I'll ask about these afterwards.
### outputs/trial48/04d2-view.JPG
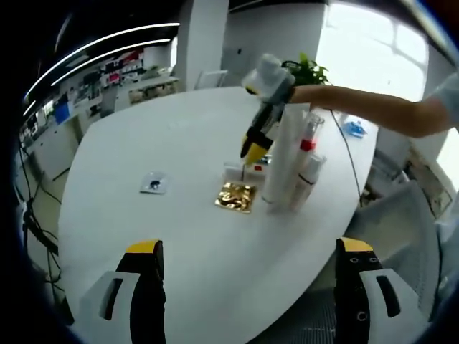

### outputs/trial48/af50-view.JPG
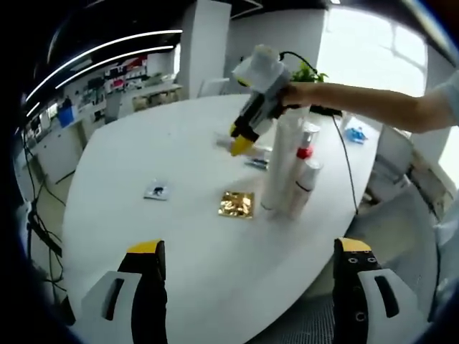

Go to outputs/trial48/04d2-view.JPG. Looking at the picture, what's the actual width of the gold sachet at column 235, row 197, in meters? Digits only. 0.063
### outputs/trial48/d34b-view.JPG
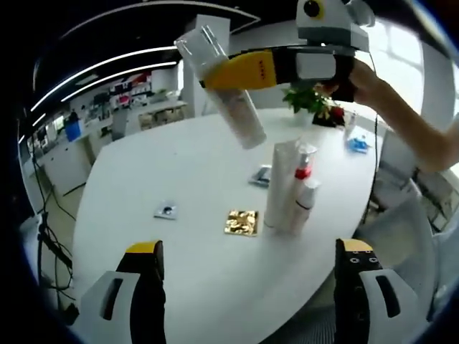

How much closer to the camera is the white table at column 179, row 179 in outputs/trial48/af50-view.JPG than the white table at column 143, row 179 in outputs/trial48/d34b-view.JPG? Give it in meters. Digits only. 0.077
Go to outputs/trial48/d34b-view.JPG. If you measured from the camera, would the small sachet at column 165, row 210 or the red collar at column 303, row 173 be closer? red collar
